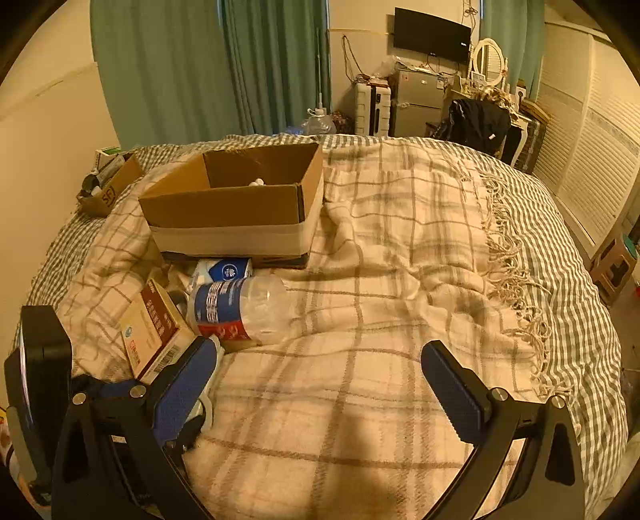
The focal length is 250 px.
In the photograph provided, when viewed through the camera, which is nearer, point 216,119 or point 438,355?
point 438,355

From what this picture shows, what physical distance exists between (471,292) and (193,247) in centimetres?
35.5

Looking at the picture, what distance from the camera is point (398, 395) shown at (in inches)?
5.72

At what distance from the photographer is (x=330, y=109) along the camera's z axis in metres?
1.999

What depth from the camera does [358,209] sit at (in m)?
0.387

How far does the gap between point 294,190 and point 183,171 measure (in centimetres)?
23.1

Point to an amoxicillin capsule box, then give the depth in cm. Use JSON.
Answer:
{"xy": [156, 332], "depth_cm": 18.6}

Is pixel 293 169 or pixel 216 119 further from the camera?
pixel 216 119

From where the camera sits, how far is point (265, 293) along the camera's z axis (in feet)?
0.678

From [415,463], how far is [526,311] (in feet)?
0.913

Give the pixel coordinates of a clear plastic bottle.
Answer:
[240,312]

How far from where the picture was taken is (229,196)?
0.236m

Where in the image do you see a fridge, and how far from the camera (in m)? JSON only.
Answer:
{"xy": [416, 100], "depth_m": 1.532}

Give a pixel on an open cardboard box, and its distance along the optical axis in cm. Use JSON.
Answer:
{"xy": [236, 208], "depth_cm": 24.4}

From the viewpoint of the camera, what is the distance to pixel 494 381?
19.1 centimetres

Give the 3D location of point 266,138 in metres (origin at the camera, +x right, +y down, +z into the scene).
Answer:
(-0.145, -0.352, 0.591)

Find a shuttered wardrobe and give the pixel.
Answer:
(592,168)

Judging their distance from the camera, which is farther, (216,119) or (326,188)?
(216,119)

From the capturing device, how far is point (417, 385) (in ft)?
0.502

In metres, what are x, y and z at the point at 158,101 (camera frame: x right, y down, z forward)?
(-0.897, -0.927, 0.913)

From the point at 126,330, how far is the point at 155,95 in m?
1.385

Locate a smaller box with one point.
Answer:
(108,184)

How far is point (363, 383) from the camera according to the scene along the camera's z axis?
153mm
